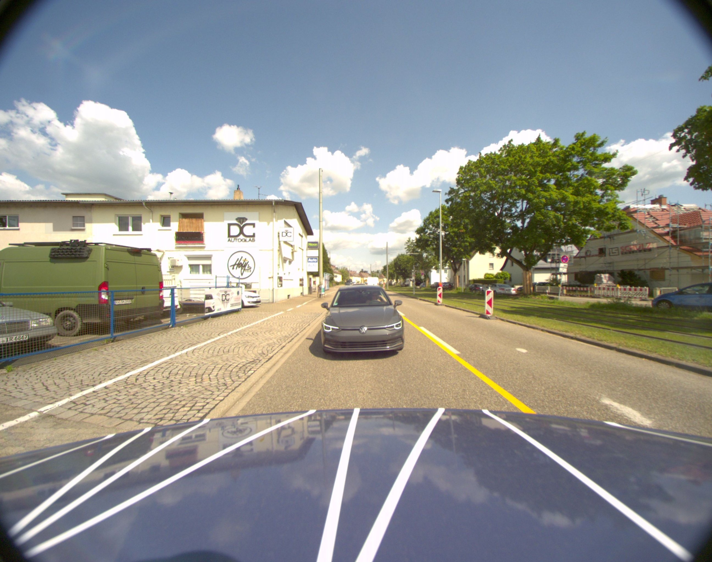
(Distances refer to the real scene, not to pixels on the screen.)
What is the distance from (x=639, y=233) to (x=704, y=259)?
17.9 ft

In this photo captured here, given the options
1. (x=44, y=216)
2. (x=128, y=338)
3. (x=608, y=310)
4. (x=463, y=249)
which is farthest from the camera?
(x=463, y=249)

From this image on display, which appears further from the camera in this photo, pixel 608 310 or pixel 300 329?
pixel 608 310

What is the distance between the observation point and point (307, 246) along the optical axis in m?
28.6

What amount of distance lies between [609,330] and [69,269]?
648 inches

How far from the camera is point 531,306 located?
1675cm

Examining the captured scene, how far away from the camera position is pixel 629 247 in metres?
26.0

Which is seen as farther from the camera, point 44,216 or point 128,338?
point 44,216

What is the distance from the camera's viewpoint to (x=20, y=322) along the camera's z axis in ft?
14.3

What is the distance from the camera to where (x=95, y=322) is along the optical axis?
5.69m

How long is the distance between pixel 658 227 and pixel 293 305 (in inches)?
1338

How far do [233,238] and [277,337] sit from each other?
13.0m

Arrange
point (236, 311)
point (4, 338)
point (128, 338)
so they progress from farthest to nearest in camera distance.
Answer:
point (236, 311) > point (128, 338) > point (4, 338)

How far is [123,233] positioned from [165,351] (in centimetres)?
1818

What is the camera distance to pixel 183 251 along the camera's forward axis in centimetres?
1788

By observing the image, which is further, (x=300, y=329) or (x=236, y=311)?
(x=236, y=311)

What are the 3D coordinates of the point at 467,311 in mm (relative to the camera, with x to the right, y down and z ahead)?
(5846, 1476, 13232)

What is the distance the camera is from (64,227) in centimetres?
1995

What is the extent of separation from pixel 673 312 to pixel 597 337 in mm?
8589

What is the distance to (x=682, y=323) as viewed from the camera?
387 inches

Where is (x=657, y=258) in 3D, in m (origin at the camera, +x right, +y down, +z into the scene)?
(29.30, -2.44, 24.38)

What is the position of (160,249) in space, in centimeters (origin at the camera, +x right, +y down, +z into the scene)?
(-1414, -246, 1792)

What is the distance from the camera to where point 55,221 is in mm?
18077
